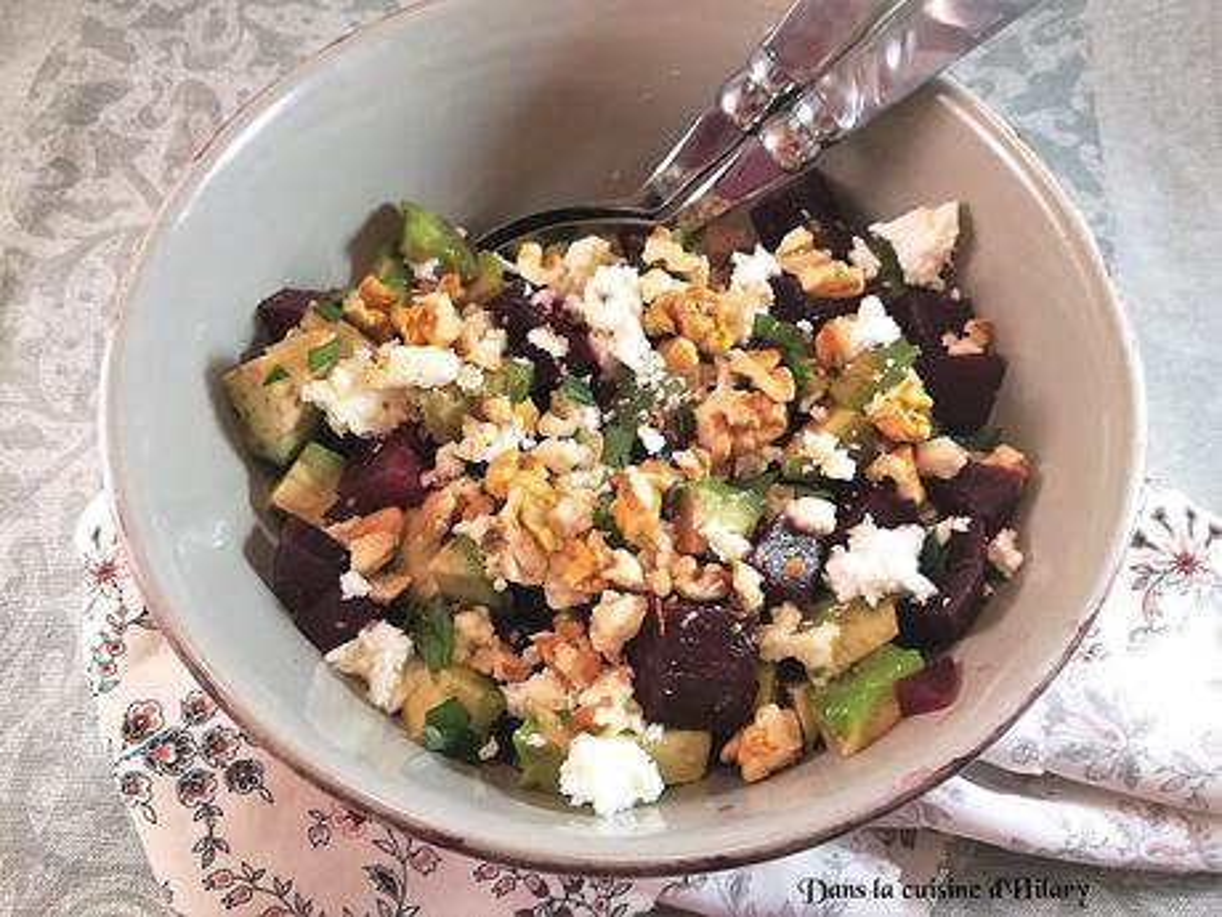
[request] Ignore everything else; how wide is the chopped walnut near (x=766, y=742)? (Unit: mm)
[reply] 13 millimetres.
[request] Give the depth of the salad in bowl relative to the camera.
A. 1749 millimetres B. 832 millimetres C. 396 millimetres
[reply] C. 396 millimetres
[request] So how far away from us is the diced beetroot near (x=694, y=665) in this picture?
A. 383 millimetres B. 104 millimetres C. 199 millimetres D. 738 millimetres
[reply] A. 383 millimetres
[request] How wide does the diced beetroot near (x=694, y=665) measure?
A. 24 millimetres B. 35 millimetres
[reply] A. 24 millimetres
